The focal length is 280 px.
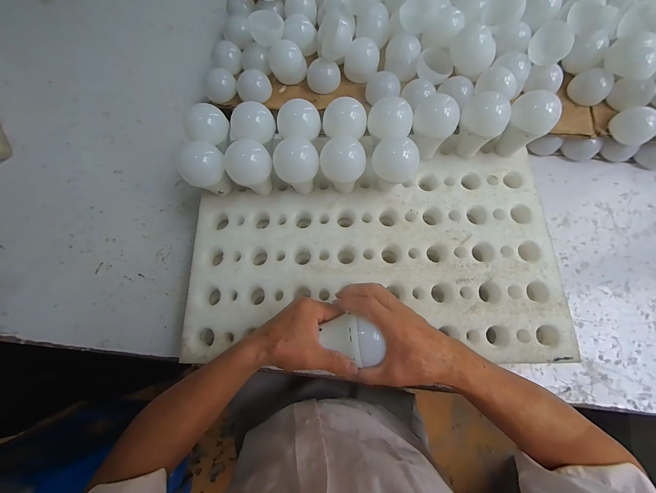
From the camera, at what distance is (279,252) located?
43.6cm

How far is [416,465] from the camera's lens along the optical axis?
288 mm

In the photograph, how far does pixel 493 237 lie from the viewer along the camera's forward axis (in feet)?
1.409

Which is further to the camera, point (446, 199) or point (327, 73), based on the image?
point (327, 73)

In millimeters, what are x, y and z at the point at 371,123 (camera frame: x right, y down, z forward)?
(66, -187, 423)

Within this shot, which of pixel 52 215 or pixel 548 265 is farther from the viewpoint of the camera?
pixel 52 215

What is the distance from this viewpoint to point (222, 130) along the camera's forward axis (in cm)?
43.6

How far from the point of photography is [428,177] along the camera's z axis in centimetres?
46.8

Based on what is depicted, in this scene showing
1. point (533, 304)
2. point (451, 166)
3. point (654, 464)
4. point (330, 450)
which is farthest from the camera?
point (654, 464)

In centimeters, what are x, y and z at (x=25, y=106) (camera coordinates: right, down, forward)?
(-70.0, -32.4, 63.9)

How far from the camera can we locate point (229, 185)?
472 millimetres

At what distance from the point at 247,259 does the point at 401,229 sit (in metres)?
0.247

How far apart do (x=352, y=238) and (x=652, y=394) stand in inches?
20.38

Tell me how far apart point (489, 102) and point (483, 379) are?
1.229 ft

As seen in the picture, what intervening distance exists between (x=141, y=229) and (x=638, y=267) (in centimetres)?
90.4

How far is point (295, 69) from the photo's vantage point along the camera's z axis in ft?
1.781

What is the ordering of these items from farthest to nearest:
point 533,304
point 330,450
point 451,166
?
point 451,166 → point 533,304 → point 330,450

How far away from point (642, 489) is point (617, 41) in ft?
2.157

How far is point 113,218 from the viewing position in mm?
550

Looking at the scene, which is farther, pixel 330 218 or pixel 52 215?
pixel 52 215

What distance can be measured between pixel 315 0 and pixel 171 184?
48.4cm

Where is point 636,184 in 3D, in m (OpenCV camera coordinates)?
(0.580, -0.116, 0.522)

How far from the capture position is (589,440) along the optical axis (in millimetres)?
277
